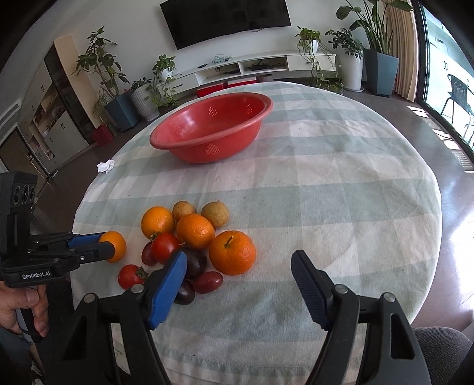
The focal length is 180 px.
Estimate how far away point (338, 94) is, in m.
0.341
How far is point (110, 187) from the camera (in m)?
0.310
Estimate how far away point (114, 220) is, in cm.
24.3
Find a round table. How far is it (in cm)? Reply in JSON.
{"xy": [340, 177], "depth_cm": 18.7}
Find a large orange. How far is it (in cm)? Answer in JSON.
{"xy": [232, 252], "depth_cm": 13.6}
